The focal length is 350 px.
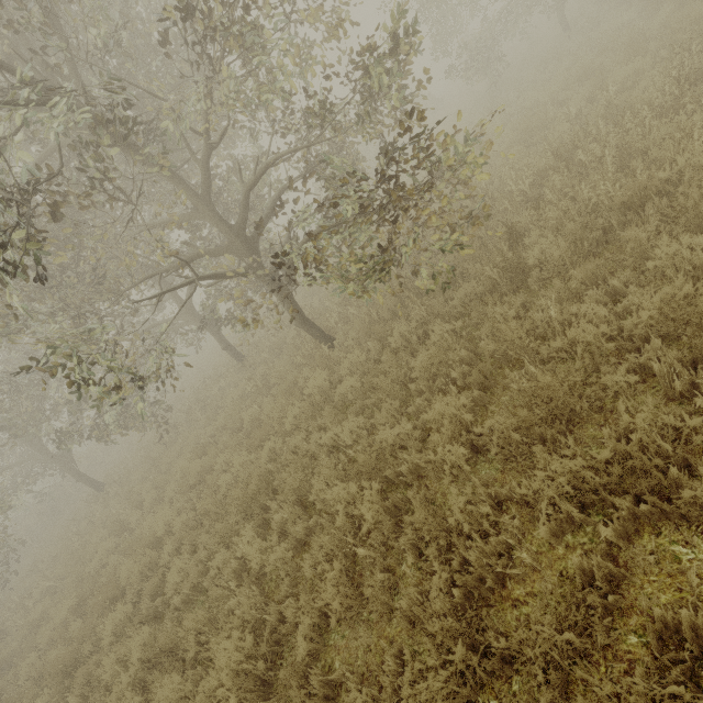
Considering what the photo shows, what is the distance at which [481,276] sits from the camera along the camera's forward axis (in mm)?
6207

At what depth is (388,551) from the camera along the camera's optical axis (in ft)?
13.8

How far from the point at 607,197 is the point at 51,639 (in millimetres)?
15461

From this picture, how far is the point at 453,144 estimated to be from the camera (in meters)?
4.81

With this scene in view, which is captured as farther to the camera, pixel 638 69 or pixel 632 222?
pixel 638 69

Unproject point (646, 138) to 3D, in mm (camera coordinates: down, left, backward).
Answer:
(-3111, -4317, -5145)

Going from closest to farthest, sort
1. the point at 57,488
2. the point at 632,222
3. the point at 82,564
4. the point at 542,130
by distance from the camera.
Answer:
1. the point at 632,222
2. the point at 542,130
3. the point at 82,564
4. the point at 57,488

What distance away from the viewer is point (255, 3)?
183 inches

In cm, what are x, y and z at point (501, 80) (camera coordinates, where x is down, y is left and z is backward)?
(-1226, -679, -1592)

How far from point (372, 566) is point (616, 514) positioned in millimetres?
2658

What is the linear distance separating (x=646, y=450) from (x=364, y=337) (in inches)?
228

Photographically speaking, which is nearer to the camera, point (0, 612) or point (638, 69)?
point (638, 69)

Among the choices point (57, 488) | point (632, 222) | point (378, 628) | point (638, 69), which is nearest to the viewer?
point (378, 628)

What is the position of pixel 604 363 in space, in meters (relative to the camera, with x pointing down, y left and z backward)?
(0.12, -2.69, -3.74)

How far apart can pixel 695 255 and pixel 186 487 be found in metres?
10.8

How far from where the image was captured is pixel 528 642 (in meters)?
2.55

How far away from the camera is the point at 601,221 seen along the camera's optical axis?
4.80 m

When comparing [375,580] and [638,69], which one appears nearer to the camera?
[375,580]

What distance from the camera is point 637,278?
4.39 meters

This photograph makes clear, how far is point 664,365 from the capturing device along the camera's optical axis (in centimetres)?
317

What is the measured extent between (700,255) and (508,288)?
248cm

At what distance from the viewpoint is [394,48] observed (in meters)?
5.50

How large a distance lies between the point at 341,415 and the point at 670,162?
5.97 metres
